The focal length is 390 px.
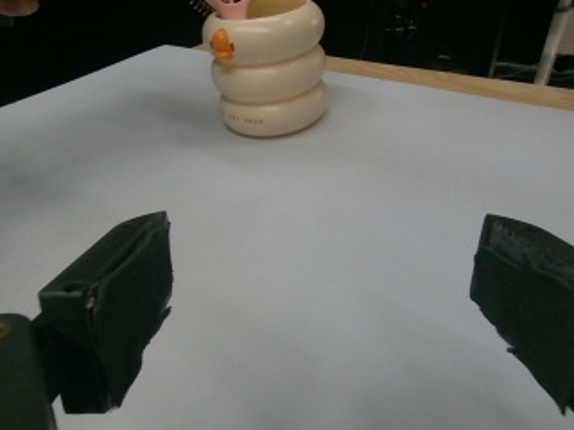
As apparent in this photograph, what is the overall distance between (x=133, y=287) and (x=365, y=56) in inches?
63.42

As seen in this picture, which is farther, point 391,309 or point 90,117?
point 90,117

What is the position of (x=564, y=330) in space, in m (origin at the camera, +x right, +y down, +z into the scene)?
(0.048, 0.020, 0.068)

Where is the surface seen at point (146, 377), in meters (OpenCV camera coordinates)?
(-0.066, 0.077, 0.183)

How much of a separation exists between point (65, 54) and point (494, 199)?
0.77 metres

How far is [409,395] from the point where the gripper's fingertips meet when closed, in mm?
96

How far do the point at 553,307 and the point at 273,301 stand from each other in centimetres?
15.2

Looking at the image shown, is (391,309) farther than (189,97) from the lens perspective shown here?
No

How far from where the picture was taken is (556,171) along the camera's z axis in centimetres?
26.8

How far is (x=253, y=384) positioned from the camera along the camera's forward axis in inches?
6.86

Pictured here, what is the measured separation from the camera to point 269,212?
0.27 metres

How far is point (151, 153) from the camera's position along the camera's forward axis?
1.164 feet

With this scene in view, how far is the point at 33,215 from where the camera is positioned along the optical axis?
29.8 centimetres

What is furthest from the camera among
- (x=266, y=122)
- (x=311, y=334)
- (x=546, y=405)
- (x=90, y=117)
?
(x=90, y=117)

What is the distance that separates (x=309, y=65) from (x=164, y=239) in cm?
26.8

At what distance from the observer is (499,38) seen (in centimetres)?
142.8

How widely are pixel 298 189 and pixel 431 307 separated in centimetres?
12.8

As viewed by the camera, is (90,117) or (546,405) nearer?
(546,405)

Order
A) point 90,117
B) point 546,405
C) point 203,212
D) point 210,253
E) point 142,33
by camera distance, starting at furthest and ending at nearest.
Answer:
point 142,33, point 90,117, point 203,212, point 210,253, point 546,405

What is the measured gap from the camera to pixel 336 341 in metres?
0.19

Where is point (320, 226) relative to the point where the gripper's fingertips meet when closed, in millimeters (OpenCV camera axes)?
(14, 1, 139)

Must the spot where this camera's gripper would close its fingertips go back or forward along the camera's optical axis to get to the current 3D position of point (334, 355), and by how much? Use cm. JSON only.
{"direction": "forward", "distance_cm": 6.8}

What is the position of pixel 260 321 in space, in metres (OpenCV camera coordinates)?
(-0.013, 0.055, 0.200)

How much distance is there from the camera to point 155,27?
2.715 feet

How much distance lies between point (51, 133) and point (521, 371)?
458mm

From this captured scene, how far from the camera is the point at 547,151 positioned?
0.29m

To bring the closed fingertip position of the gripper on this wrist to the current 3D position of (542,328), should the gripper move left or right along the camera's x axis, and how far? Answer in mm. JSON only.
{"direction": "right", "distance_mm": 40}
